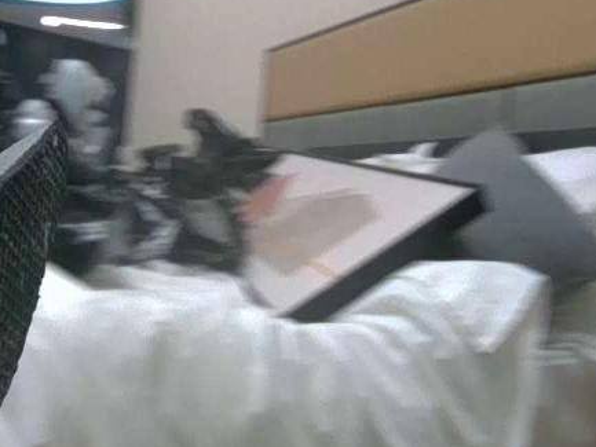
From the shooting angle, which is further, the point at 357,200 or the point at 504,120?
the point at 504,120

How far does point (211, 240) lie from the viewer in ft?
3.655

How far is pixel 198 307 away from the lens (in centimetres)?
76.7

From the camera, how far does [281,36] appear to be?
2.591 metres

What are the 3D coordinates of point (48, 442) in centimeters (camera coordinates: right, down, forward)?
(-22.2, 14.5, 61.1)

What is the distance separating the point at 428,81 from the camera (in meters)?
1.814

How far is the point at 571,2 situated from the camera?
143.5cm

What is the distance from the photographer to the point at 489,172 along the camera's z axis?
1.134 meters

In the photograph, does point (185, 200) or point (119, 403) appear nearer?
point (119, 403)

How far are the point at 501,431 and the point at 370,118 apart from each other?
49.96 inches

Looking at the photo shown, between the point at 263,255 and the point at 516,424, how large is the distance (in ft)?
1.519

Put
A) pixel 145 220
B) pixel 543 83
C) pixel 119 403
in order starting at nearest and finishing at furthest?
pixel 119 403 < pixel 145 220 < pixel 543 83

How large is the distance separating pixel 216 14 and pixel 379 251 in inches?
96.25

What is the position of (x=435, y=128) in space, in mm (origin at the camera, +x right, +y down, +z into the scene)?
(363, -189, 1774)

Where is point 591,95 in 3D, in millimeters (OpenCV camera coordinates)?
(607, -199, 1383)

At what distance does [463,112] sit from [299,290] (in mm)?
916

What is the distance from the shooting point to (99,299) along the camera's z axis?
72.2 centimetres

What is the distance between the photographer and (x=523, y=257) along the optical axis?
0.993m

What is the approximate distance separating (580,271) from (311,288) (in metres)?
0.411

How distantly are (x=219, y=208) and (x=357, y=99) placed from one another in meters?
1.058

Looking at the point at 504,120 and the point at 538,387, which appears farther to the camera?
the point at 504,120

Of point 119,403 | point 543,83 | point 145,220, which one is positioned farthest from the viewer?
point 543,83

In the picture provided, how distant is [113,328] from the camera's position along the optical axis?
695 mm
